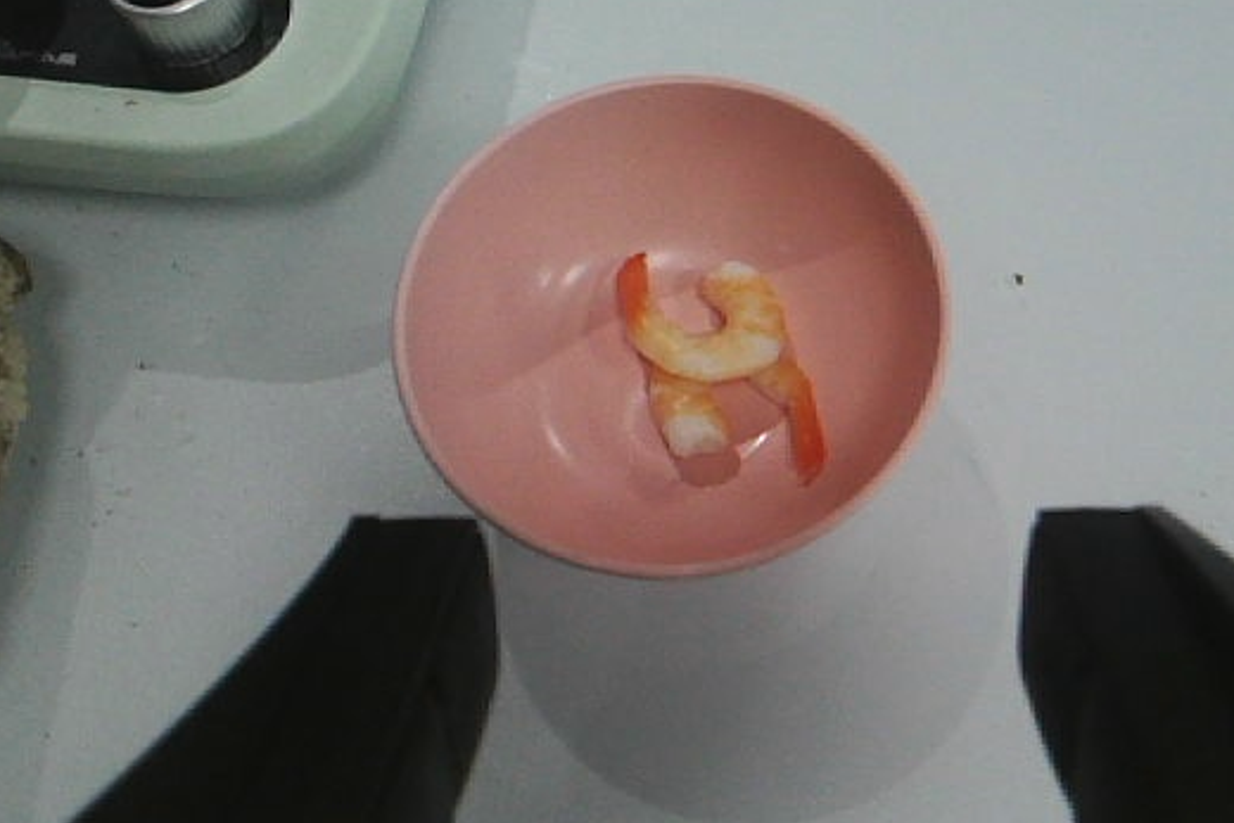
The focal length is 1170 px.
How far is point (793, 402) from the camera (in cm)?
32.0
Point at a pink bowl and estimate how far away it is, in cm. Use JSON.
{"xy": [701, 174], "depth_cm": 33.1}
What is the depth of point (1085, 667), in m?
0.091
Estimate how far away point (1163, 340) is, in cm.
34.3
